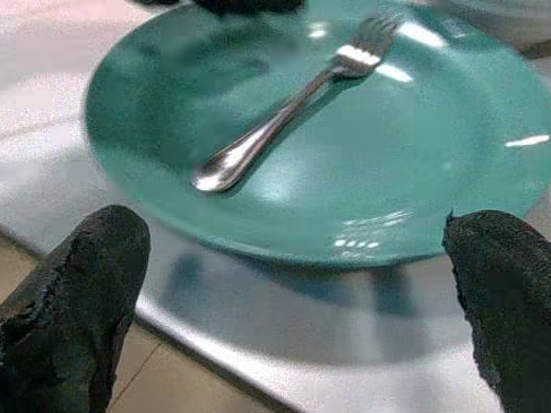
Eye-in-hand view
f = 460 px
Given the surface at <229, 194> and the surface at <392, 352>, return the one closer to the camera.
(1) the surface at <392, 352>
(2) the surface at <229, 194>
1
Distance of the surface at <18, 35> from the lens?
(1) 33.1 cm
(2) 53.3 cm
1
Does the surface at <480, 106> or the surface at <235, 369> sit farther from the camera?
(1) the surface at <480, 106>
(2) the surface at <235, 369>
1
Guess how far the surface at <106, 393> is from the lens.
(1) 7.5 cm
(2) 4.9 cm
1
